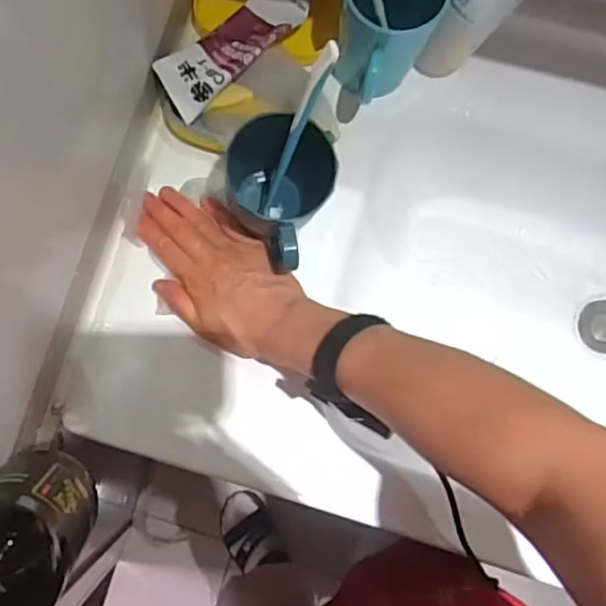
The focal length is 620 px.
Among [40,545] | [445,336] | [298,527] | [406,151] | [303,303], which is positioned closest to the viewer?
[40,545]

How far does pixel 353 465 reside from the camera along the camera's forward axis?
54.7cm

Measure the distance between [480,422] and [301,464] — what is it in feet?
0.777

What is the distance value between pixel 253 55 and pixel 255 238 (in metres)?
0.162

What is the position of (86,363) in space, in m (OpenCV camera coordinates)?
(-0.189, 0.053, 0.524)

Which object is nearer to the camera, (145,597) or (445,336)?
(445,336)

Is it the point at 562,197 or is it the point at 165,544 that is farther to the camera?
the point at 165,544

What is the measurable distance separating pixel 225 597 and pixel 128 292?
54.1cm

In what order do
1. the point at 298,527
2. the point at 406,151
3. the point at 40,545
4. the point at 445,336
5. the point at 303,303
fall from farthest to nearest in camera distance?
the point at 298,527 → the point at 445,336 → the point at 406,151 → the point at 303,303 → the point at 40,545

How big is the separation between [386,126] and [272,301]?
21.6 cm

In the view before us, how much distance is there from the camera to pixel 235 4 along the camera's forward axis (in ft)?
1.883

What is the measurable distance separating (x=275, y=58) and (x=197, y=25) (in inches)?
3.38

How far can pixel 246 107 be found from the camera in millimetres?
558

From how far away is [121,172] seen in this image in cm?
51.8

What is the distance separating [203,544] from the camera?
1.260m

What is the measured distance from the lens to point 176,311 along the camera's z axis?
52.9 cm

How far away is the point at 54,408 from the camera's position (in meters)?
0.512

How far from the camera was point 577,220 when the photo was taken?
0.694 metres

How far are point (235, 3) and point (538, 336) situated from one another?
0.485 metres

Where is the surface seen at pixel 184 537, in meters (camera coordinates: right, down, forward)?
(-0.245, 0.481, 1.262)

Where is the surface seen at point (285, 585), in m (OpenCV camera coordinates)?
(-0.027, 0.389, 0.870)

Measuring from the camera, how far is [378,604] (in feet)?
1.979
